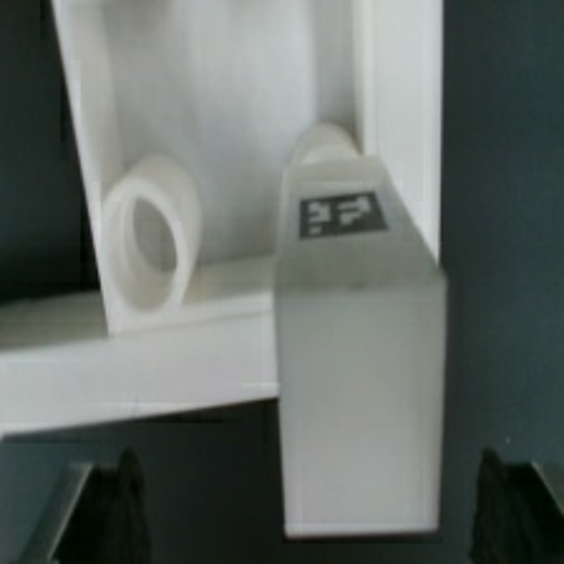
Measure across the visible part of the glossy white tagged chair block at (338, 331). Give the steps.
Real size ~ 3.0 cm
Edge pixels: (278, 331), (444, 331)
Size in the image = 444 - 278 = 166 px
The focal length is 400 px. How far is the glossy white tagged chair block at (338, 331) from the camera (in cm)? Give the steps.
Distance from the camera = focal length * real size / size in the image = 400 * 3.0 / 166 = 7.2 cm
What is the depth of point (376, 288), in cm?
7.2
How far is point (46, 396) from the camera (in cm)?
15.6
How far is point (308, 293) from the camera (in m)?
0.072
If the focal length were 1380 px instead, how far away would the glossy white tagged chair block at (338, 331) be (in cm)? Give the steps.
Distance from the camera = focal length * real size / size in the image = 1380 * 3.0 / 166 = 24.9 cm
